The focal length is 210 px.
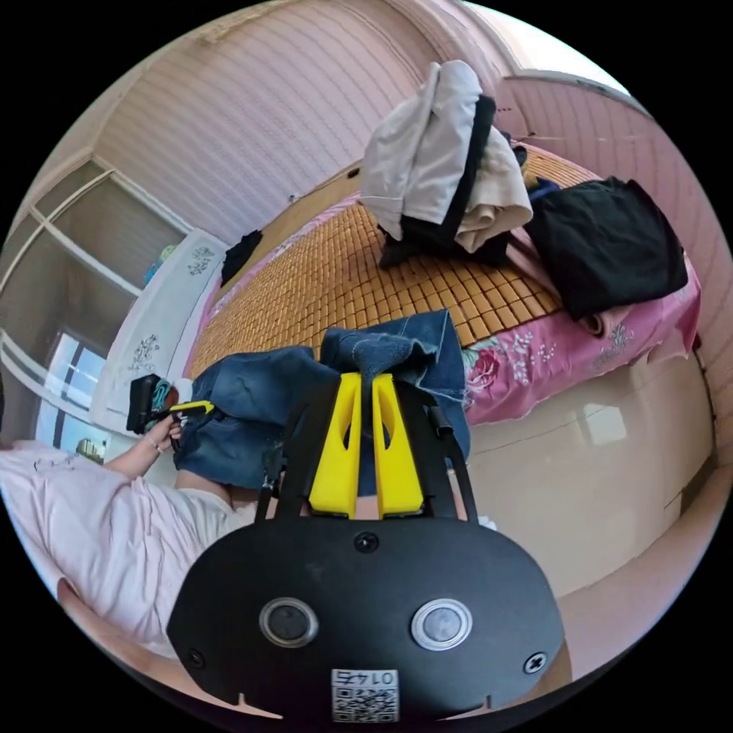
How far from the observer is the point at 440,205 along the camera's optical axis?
279 mm

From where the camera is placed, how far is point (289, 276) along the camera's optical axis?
77.4 cm

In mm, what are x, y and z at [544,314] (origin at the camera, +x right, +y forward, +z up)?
(278, 261, 95)

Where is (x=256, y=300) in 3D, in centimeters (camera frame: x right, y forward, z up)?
(-50.5, 86.4, 33.7)

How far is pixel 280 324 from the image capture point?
25.37 inches

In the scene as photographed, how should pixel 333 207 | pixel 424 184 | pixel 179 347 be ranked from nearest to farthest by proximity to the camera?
pixel 424 184
pixel 333 207
pixel 179 347

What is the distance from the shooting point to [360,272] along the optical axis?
1.734 ft

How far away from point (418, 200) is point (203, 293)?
199.7cm

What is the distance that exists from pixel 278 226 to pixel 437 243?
1.661 m

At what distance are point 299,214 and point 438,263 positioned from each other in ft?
4.478

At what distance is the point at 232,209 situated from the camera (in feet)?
4.844

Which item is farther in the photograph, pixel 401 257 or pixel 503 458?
pixel 503 458

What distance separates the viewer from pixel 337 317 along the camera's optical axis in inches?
19.63

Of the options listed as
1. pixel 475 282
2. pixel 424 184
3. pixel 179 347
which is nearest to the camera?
pixel 424 184

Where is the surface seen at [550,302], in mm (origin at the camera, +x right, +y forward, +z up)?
(295, 259, 116)

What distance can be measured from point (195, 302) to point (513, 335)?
2.117 meters

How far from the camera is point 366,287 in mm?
489

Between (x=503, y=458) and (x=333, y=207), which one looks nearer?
(x=503, y=458)

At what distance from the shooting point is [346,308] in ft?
1.625

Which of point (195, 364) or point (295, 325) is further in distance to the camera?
point (195, 364)

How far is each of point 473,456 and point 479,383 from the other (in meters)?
0.558

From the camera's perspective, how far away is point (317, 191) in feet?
4.417

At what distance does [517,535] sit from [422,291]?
2.833ft
